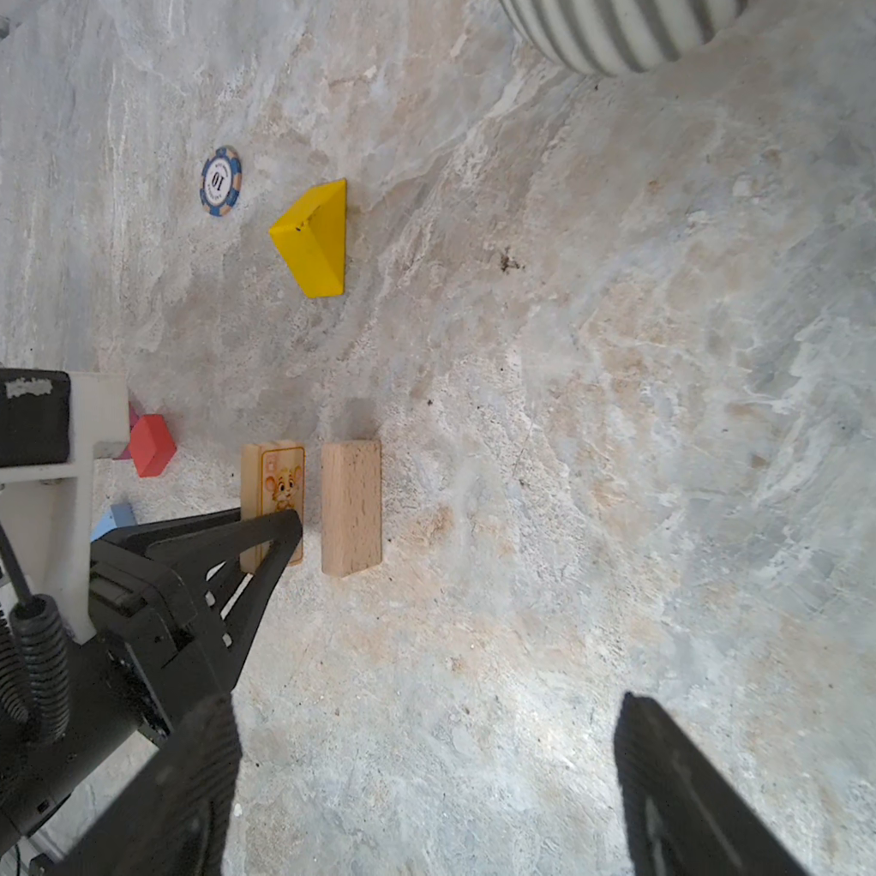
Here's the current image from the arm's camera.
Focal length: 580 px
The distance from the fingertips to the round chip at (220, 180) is 14.1 inches.
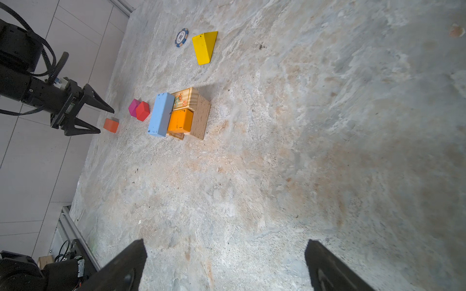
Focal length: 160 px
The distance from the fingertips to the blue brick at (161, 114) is 7.9 inches.
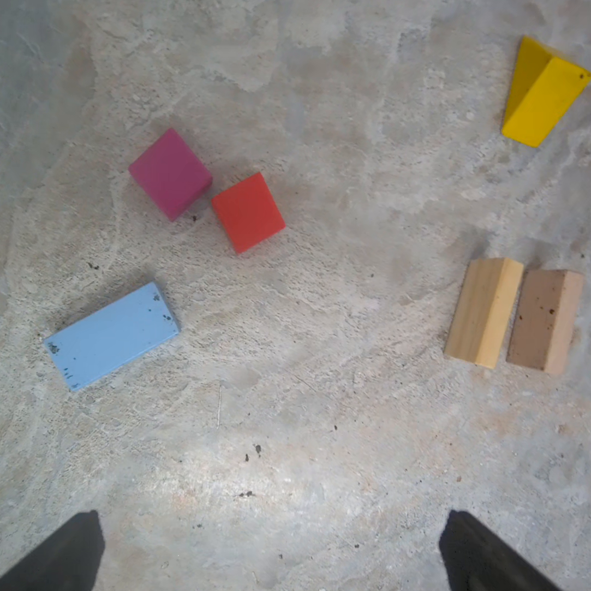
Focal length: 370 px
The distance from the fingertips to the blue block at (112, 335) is 5.1 inches.
